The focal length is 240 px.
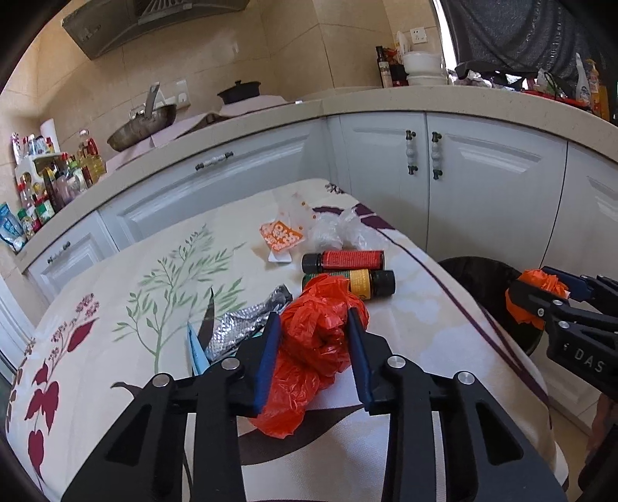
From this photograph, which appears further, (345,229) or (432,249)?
(432,249)

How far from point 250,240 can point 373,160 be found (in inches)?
21.25

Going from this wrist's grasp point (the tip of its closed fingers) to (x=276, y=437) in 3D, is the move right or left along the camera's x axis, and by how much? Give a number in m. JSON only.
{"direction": "left", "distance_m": 0.018}

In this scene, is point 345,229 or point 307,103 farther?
point 307,103

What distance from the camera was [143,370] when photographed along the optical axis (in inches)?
6.08

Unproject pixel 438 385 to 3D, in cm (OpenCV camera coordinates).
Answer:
(4.5, 4.5, 6.7)

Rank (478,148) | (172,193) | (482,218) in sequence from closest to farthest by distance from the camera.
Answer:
(478,148) → (482,218) → (172,193)

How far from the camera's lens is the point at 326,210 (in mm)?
332

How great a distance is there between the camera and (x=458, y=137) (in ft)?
1.31

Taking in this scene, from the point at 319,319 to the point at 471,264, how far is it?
1.566 feet

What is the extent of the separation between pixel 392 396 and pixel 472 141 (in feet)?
1.76

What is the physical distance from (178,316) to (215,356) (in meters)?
0.08

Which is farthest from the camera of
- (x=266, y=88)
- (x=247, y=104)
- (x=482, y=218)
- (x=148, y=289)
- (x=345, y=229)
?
(x=266, y=88)

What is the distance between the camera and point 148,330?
0.642 ft

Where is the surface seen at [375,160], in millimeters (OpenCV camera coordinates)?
(193, -305, 665)

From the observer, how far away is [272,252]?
251 mm

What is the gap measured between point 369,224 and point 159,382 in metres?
0.26

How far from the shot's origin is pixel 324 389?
12.9cm

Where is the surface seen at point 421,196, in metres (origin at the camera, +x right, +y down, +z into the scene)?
(0.299, -0.172, 0.585)

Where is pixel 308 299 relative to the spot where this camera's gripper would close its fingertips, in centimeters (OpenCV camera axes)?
(-0.2, -1.4, -1.1)

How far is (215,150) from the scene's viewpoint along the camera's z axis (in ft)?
1.97

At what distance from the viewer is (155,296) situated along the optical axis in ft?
0.79

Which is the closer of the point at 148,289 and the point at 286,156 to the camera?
the point at 148,289

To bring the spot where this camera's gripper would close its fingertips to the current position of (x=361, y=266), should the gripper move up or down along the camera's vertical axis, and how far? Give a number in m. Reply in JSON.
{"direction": "up", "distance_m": 0.029}

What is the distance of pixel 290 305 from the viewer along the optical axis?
12.0 cm

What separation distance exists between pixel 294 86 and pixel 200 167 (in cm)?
73.7

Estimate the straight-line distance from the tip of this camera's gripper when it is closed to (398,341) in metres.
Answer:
0.06
